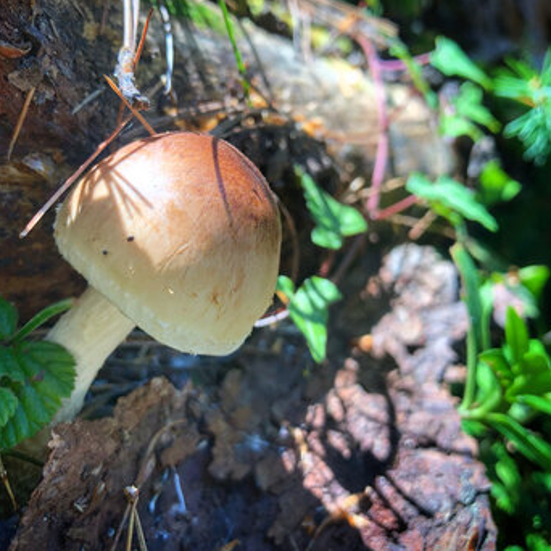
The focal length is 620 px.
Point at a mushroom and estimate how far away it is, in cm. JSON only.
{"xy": [168, 252], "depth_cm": 13.8}
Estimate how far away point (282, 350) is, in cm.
21.5
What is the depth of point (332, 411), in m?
0.196
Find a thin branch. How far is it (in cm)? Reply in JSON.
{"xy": [71, 179], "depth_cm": 15.2}
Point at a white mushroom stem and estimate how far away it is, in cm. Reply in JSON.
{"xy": [87, 342], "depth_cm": 16.4}
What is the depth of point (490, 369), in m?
0.192
